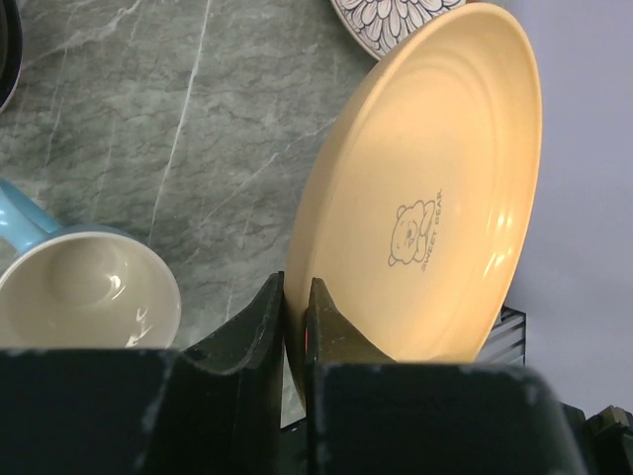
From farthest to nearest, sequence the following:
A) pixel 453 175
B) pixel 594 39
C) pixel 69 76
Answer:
pixel 594 39 > pixel 69 76 > pixel 453 175

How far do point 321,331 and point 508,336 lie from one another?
0.587 m

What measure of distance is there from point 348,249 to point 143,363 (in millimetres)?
129

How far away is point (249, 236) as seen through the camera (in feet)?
1.101

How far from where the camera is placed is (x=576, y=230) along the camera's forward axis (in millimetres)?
511

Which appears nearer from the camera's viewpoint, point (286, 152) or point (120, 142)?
point (120, 142)

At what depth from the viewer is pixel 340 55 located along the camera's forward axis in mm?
360

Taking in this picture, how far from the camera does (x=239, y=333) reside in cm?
9.0

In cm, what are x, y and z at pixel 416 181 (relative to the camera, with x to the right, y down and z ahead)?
(4.8, -2.8, 18.4)

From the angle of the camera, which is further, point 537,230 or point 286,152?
point 537,230

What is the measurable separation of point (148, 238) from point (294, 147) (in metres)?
0.145

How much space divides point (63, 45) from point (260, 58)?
0.459 ft

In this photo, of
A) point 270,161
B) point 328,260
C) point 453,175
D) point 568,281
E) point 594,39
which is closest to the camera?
point 328,260

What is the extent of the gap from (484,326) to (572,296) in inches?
14.96

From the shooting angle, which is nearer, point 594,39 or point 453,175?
point 453,175

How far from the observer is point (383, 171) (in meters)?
0.163

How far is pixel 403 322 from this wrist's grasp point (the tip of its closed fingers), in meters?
0.086

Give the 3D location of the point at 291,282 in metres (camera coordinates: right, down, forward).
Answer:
(-0.007, 0.013, 0.118)

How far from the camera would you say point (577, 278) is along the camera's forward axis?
0.522 meters

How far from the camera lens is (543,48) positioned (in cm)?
49.9

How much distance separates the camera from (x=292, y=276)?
4.63 inches

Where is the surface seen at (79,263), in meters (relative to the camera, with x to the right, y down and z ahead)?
(-0.142, 0.014, 0.232)

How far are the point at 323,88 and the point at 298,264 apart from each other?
0.282 meters

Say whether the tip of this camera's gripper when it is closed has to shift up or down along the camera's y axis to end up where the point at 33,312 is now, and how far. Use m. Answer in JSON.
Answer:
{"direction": "down", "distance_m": 0.019}

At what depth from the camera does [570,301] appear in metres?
0.536

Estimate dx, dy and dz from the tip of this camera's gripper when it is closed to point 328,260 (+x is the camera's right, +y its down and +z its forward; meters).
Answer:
(0.011, -0.010, 0.001)

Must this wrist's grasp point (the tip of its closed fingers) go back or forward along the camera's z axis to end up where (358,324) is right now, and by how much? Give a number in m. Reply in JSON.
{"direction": "forward", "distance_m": 0.029}
